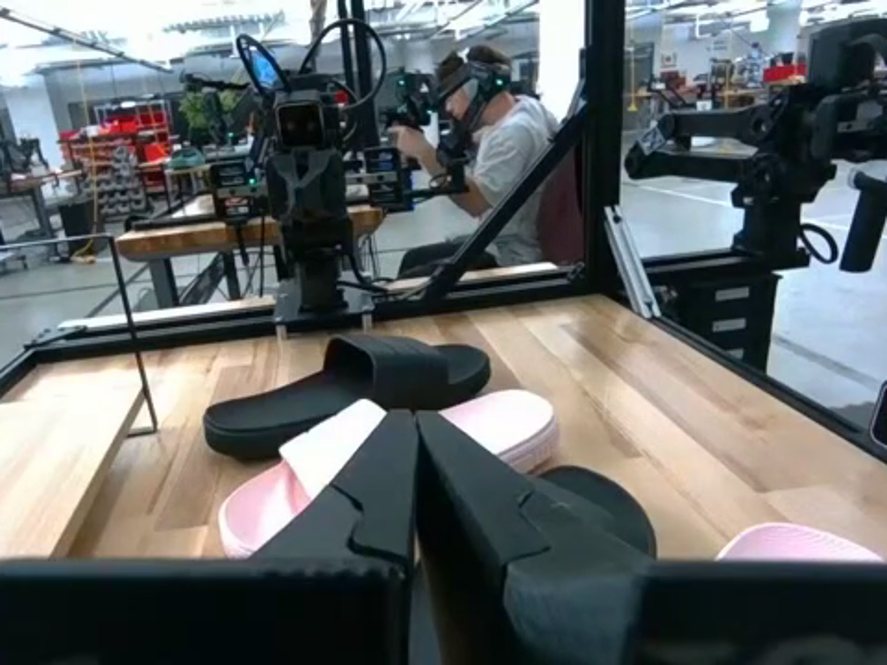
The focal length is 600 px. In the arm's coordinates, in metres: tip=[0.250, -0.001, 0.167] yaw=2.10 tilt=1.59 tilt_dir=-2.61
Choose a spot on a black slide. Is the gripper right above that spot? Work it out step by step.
Black slide: at (411, 375)
Going straight down, the gripper lands: below the picture
Offset right in the picture ≈ 0.007 m
Offset up in the picture ≈ 0.371 m
Picture right, in the arm's axes = (cos(yaw), sin(yaw)) = (cos(2.10), sin(2.10)) = (-0.505, 0.863)
Picture up, in the arm's axes = (-sin(yaw), cos(yaw)) = (-0.863, -0.505)
Move = offset right × picture right + offset up × picture up = 0.007 × (-0.505, 0.863) + 0.371 × (-0.863, -0.505) = (-0.324, -0.181) m
New position = tip + move = (0.250, -0.001) + (-0.324, -0.181) = (-0.074, -0.182) m
Distance to move = √((-0.324)² + (-0.181)²) = 0.371 m
Lined up (within 0.02 m)? 0.371 ≥ 0.02, so no
